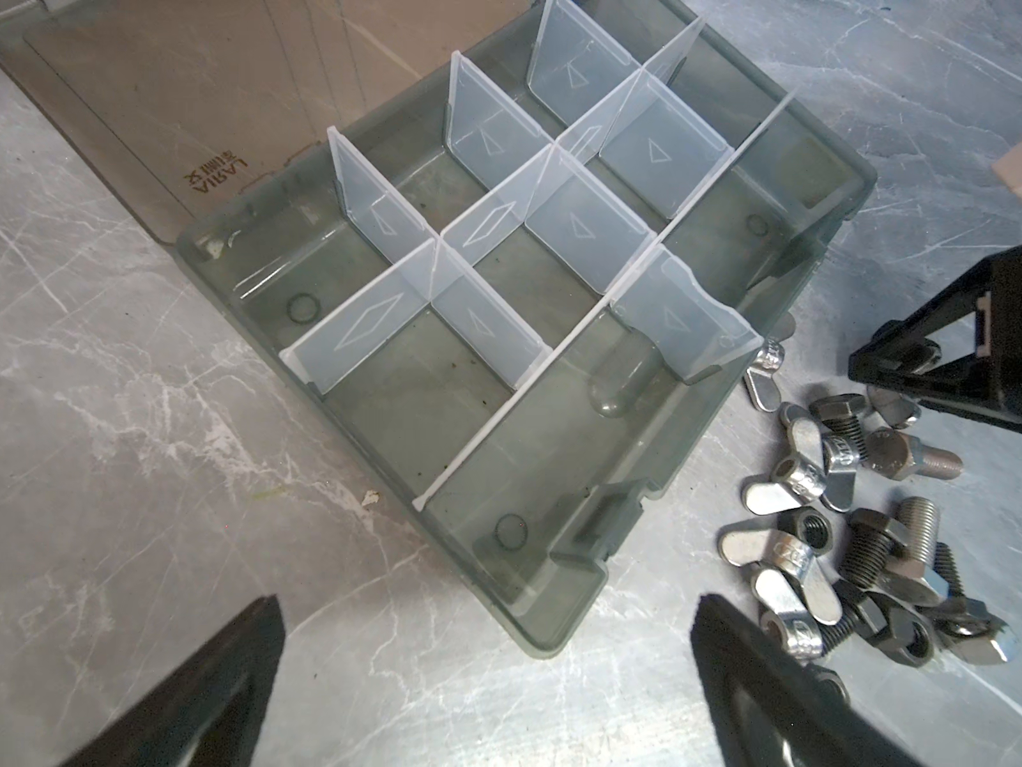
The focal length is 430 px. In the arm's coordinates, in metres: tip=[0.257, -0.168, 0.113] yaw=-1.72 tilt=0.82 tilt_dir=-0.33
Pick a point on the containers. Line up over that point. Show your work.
Containers: pixel (423, 399)
Where the gripper would land: (442, 583)
Gap right in the image ≈ -0.011 m
Gap up in the image ≈ 0.076 m
Image right, in the arm's axes = (cos(yaw), sin(yaw)) = (cos(-1.72), sin(-1.72)) = (-0.149, -0.989)
Image up, in the arm's axes = (-sin(yaw), cos(yaw)) = (0.989, -0.149)
Move = gap right · image right + gap up · image up = -0.011 · (-0.149, -0.989) + 0.076 · (0.989, -0.149) = (0.077, 0.000) m
Goal = tip + move = (0.257, -0.168) + (0.077, 0.000) = (0.334, -0.168) m
Length of the move = √(0.077² + 0.000²) = 0.077 m
Lined up already (within 0.02 m)? 0.077 ≥ 0.02, so no
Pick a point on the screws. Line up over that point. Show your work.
Screws: pixel (873, 544)
Where the gripper would land: (442, 583)
Gap right in the image ≈ 0.211 m
Gap up in the image ≈ 0.013 m
Image right, in the arm's axes = (cos(yaw), sin(yaw)) = (cos(-1.72), sin(-1.72)) = (-0.149, -0.989)
Image up, in the arm's axes = (-sin(yaw), cos(yaw)) = (0.989, -0.149)
Move = gap right · image right + gap up · image up = 0.211 · (-0.149, -0.989) + 0.013 · (0.989, -0.149) = (-0.019, -0.211) m
Goal = tip + move = (0.257, -0.168) + (-0.019, -0.211) = (0.238, -0.379) m
Length of the move = √((-0.019)² + (-0.211)²) = 0.212 m
Lined up already (within 0.02 m)? 0.212 ≥ 0.02, so no
